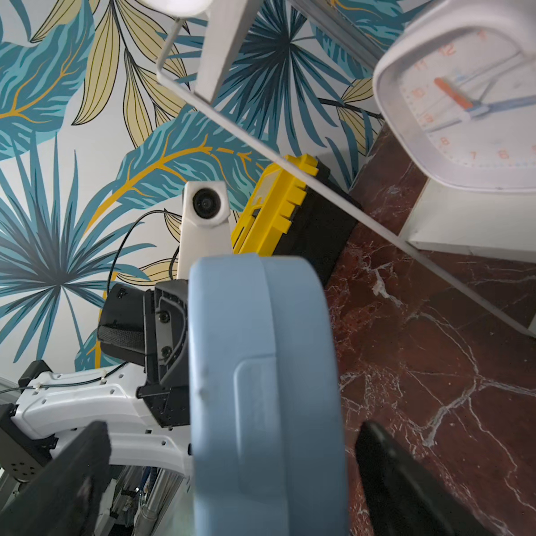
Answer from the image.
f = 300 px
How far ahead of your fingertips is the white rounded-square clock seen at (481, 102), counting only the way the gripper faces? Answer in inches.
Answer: 3.8
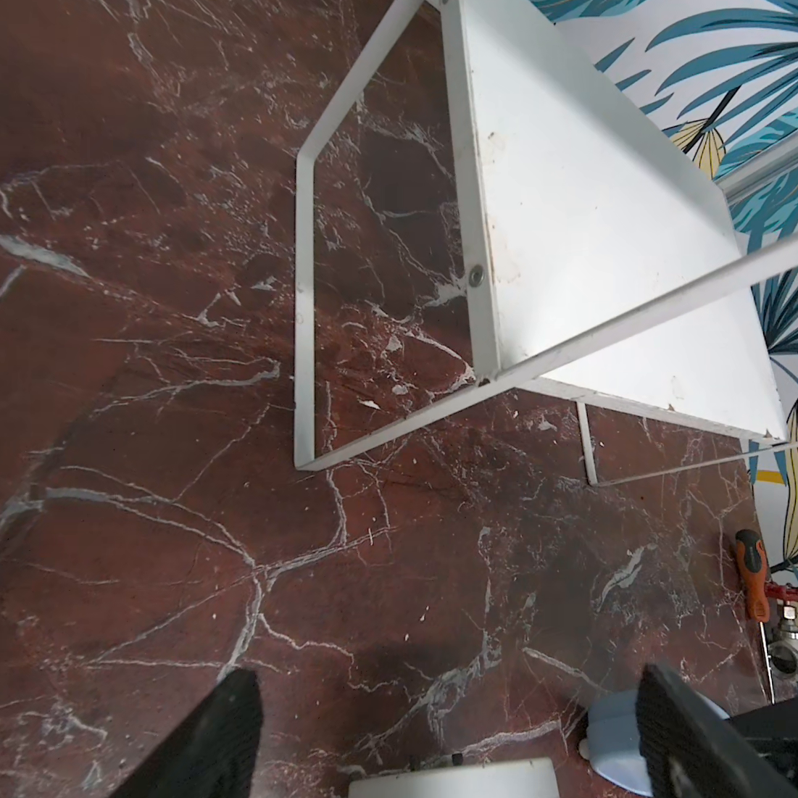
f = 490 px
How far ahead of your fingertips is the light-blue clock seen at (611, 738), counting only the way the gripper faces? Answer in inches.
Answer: 5.6
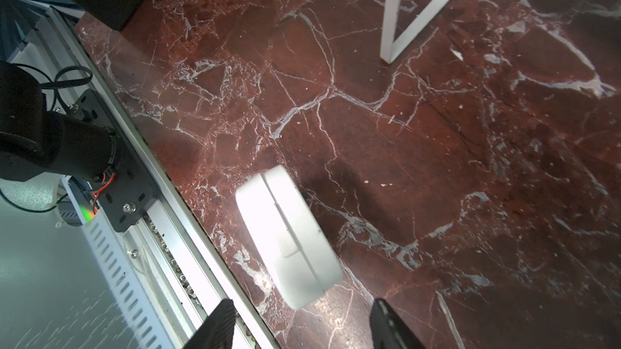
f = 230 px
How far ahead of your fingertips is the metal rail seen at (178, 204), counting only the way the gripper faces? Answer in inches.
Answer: 6.6
